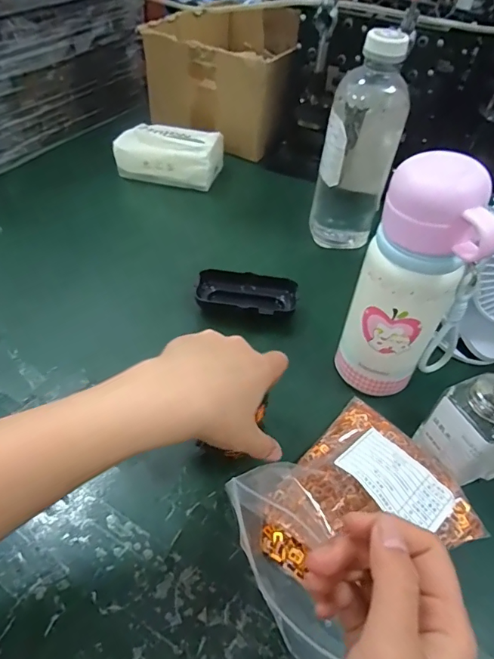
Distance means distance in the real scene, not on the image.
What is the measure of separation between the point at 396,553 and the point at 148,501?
0.691 feet

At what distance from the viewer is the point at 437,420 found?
35.8 centimetres

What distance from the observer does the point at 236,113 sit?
27.03 inches

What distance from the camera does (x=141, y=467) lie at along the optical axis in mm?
369

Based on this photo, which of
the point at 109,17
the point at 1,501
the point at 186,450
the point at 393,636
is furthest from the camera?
the point at 109,17

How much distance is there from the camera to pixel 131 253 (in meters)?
0.659

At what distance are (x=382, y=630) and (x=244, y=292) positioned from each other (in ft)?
1.219

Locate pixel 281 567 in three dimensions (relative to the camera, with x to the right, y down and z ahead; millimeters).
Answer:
(24, 169, 320)

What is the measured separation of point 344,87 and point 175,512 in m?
0.447

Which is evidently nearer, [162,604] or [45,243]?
[162,604]

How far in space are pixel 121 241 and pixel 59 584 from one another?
0.467 metres

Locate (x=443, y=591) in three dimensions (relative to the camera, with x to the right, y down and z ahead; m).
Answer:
(0.090, 0.120, 0.205)

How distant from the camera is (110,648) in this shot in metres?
0.286

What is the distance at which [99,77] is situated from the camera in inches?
29.22

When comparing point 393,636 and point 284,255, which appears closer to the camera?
point 393,636

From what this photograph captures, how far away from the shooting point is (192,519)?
1.125 ft

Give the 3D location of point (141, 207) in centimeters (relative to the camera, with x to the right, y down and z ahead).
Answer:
(-15.8, -18.3, 67.2)

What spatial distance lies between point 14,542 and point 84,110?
0.673m

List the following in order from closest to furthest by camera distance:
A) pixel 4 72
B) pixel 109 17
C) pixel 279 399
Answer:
pixel 279 399 < pixel 4 72 < pixel 109 17

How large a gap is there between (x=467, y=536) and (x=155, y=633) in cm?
23.6

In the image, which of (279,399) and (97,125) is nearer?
(279,399)

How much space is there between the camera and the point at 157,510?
13.60 inches

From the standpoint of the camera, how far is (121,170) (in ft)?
2.160
